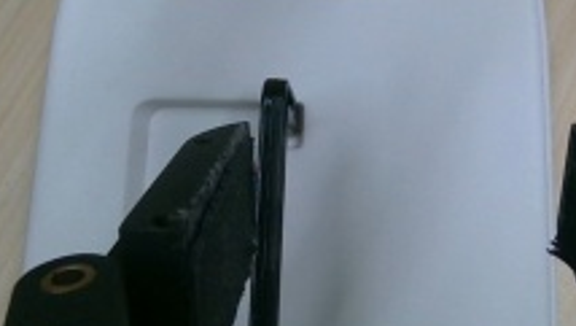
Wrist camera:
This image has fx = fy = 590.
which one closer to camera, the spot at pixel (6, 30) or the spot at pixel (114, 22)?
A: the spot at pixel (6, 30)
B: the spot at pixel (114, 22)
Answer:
B
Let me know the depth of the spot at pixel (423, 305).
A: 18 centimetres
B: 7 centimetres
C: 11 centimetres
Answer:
A
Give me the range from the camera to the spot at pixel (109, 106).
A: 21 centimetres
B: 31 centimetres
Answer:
A
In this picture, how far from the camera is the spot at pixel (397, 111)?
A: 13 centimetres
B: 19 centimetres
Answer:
B
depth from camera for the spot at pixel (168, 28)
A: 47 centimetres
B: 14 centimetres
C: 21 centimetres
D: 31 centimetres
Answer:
C
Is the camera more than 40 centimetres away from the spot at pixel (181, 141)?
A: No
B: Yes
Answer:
A
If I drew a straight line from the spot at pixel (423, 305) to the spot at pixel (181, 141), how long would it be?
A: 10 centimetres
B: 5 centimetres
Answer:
A
